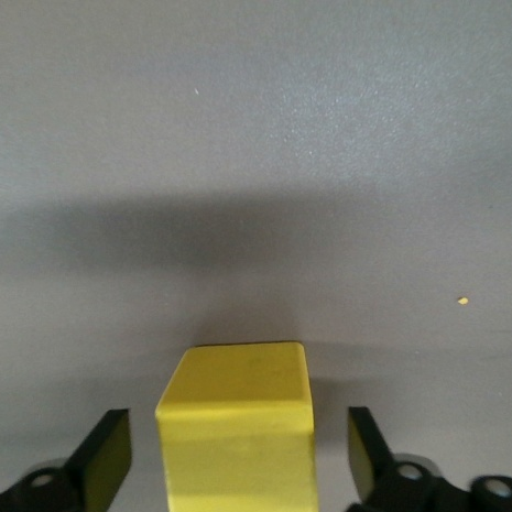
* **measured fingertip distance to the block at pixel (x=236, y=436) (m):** 0.031
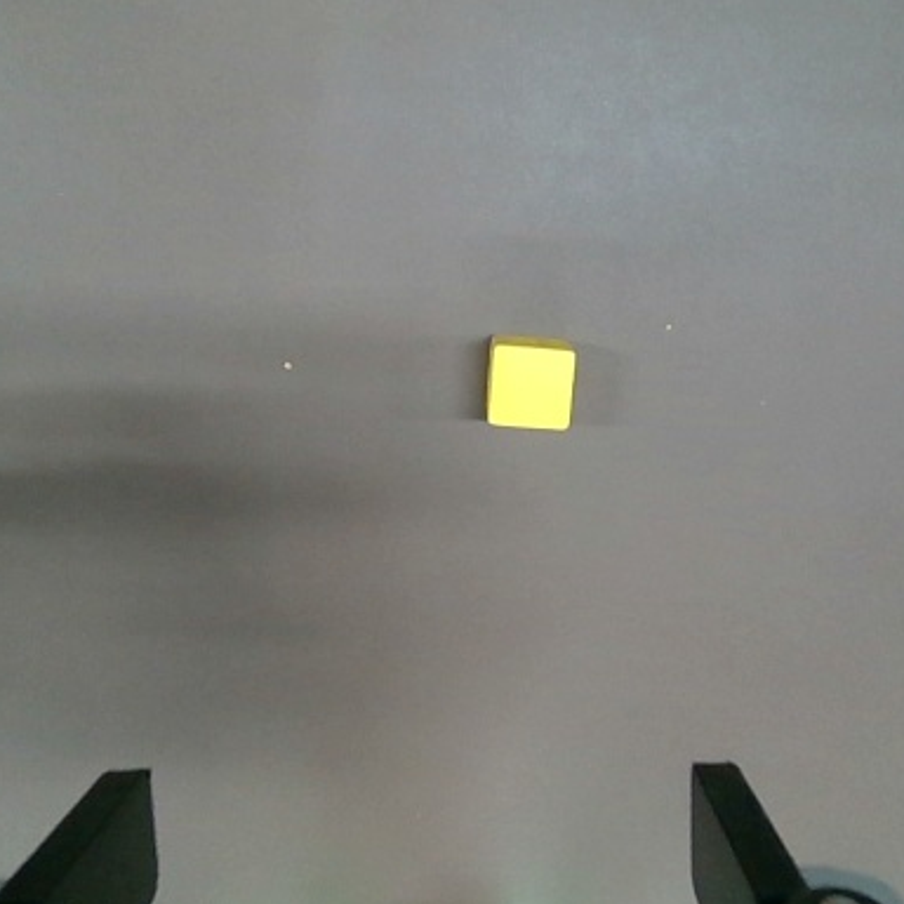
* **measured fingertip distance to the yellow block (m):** 0.402
